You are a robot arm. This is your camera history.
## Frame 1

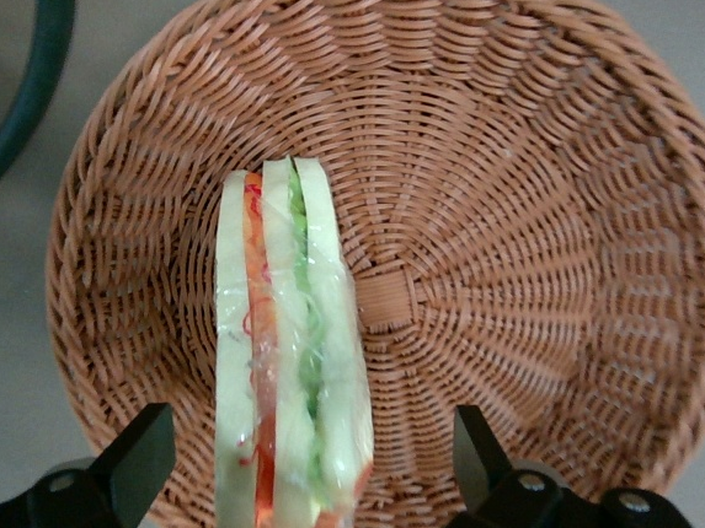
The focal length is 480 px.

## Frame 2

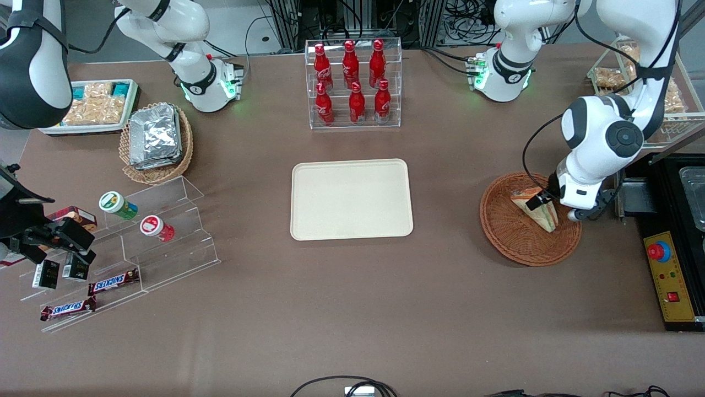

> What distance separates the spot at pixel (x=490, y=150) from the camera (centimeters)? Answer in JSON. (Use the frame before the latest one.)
{"answer_cm": 22.5}
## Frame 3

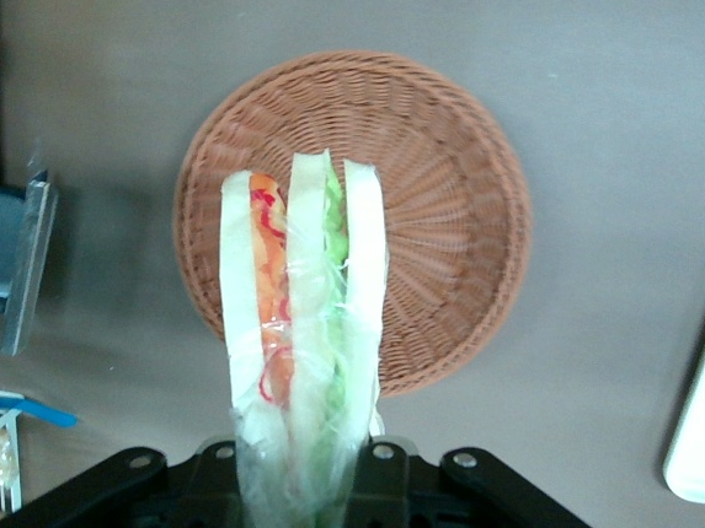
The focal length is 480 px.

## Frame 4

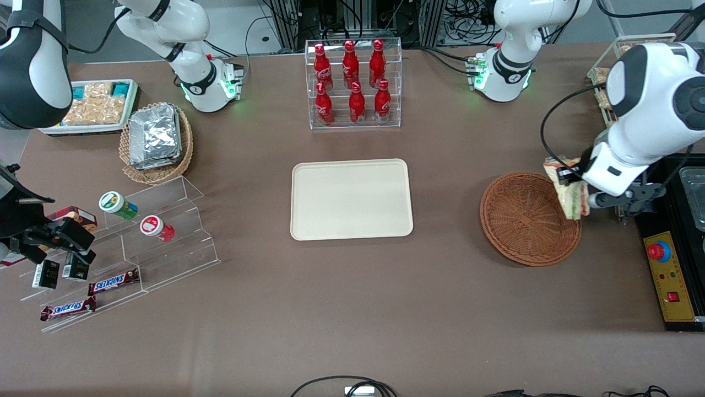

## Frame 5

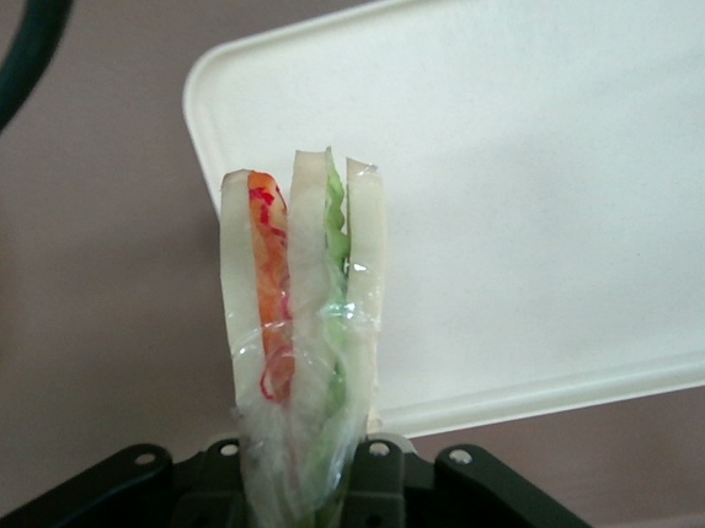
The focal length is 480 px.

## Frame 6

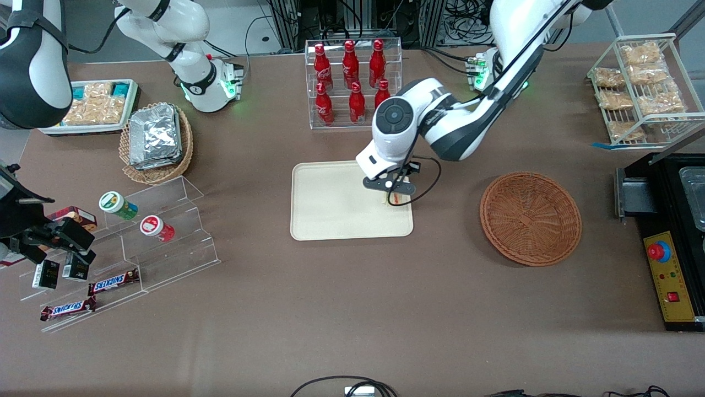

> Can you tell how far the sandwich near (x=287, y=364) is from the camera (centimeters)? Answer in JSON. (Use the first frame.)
{"answer_cm": 16.1}
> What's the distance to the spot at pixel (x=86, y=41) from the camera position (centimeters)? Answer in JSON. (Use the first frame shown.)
{"answer_cm": 23.7}
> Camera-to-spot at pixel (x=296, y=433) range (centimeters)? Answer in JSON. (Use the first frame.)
{"answer_cm": 14.9}
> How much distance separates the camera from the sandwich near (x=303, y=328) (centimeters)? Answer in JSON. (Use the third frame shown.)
{"answer_cm": 12.6}
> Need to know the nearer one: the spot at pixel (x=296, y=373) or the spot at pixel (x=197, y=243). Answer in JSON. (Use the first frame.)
{"answer": "spot at pixel (x=296, y=373)"}
